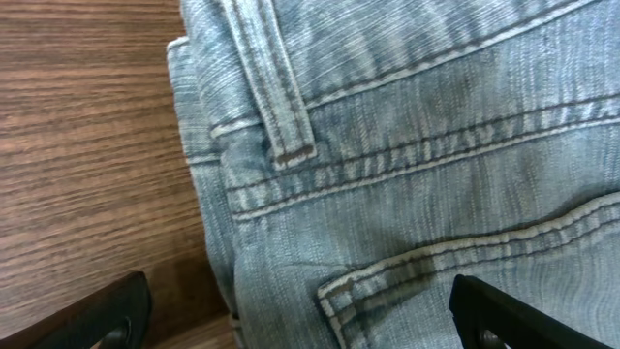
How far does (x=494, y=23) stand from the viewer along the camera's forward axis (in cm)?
8.5

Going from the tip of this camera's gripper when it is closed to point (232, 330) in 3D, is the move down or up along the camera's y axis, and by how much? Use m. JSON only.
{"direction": "down", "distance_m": 0.018}

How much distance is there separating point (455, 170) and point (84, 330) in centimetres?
10.3

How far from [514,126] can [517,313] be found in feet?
0.175

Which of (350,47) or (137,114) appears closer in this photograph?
(350,47)

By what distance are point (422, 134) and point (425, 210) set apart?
0.078ft

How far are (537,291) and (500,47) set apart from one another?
0.083 metres

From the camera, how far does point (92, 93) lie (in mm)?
99

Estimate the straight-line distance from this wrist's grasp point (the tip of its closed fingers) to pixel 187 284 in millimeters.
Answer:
40

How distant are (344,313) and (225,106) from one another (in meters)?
0.069

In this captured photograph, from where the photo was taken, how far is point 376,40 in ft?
0.269

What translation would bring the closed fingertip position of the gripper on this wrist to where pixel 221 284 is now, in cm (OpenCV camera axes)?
(-2.7, 0.1, 0.7)

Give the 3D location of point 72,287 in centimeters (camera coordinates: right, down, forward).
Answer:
(-6.8, 3.3, 9.0)

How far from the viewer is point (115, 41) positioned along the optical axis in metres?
0.104

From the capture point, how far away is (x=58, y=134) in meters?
0.094

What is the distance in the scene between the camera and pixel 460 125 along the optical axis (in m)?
0.092

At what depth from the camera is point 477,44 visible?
3.37 inches

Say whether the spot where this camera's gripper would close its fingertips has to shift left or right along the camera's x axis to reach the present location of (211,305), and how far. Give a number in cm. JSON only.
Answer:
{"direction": "left", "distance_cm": 3.2}

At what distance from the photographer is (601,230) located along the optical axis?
0.102 metres

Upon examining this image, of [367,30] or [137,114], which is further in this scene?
[137,114]

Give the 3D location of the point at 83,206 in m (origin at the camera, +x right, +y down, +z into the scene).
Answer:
(-0.067, 0.010, 0.094)

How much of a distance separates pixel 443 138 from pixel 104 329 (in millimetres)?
101

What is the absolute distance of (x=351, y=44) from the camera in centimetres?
8.0

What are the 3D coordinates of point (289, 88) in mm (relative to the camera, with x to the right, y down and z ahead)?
(-4, -21, 77)
